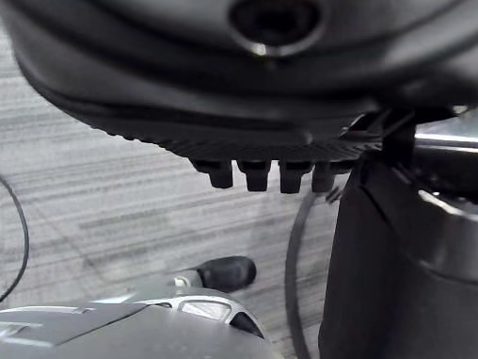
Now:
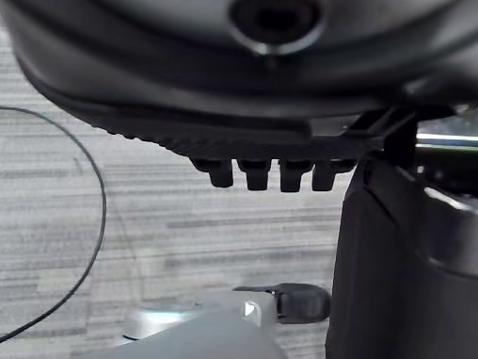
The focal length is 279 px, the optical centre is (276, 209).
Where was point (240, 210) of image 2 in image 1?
[155, 201]
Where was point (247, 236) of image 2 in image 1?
[166, 225]
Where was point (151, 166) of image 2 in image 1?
[53, 169]
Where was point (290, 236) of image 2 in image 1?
[209, 219]
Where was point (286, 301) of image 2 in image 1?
[209, 275]
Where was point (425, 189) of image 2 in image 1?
on the gripper
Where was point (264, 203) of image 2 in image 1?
[180, 191]
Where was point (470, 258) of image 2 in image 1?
moved
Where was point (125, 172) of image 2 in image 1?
[25, 179]
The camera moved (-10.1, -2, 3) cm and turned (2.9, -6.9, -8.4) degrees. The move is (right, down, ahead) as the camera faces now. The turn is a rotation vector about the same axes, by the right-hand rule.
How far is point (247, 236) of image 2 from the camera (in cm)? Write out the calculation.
In image 1: (166, 225)
Lens distortion: small
Corrected for the turn = (166, 225) rotated by (-2.9, 6.9, 8.4) degrees = (201, 225)
Parallax in x = 201 - 247 = -46 px
Pixels from centre = 201 - 276 = -75 px
Depth = (focal length * move right - pixels from centre * move ahead) / parallax = (279 * (-10.1) - (-75) * 3) / (-46) = (-2817.9 - (-225)) / (-46) = -2592.9 / (-46) = 56.4 cm
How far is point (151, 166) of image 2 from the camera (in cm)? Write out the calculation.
In image 1: (53, 169)
Lens distortion: small
Corrected for the turn = (53, 169) rotated by (-2.9, 6.9, 8.4) degrees = (111, 159)
Parallax in x = 111 - 151 = -40 px
Pixels from centre = 111 - 276 = -165 px
Depth = (focal length * move right - pixels from centre * move ahead) / parallax = (279 * (-10.1) - (-165) * 3) / (-40) = (-2817.9 - (-495)) / (-40) = -2322.9 / (-40) = 58.1 cm
